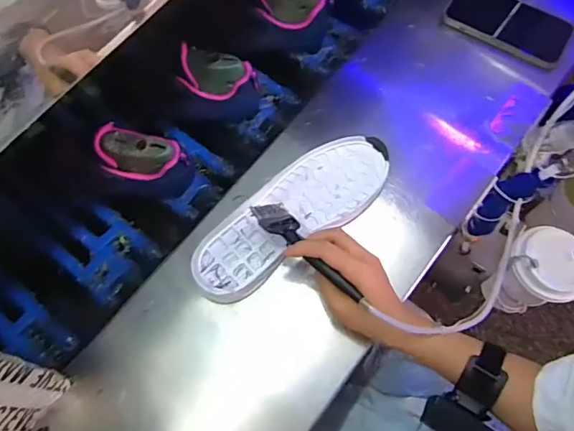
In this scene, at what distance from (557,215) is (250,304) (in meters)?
0.579

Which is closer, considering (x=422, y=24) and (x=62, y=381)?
(x=62, y=381)

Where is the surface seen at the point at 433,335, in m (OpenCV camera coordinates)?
(0.142, 0.117, 0.469)

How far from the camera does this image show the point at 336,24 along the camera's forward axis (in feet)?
2.394

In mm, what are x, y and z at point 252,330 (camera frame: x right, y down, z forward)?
(-70, 238, 1000)

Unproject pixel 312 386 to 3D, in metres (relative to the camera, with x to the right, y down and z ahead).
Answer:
(0.053, 0.357, 1.009)

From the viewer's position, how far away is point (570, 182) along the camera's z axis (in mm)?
634

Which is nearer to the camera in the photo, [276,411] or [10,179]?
[10,179]

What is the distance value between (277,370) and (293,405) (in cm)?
7.9

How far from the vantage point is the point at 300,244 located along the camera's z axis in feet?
1.599

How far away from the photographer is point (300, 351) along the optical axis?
3.309 feet

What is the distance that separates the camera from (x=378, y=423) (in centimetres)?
59.4

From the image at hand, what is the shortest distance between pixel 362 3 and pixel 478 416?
1.919 feet

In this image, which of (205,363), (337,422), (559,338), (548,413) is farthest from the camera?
(559,338)

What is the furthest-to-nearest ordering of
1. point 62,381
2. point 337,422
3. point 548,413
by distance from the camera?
point 337,422
point 62,381
point 548,413

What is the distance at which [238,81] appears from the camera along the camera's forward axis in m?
0.609

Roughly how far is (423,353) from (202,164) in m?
0.368

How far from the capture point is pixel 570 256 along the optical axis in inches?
22.18

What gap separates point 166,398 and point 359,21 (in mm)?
782

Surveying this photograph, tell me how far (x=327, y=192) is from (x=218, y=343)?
0.537 metres

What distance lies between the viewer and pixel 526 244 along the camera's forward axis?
562 mm

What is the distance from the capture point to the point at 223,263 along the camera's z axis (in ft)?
1.795

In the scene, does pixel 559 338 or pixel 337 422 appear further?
pixel 559 338
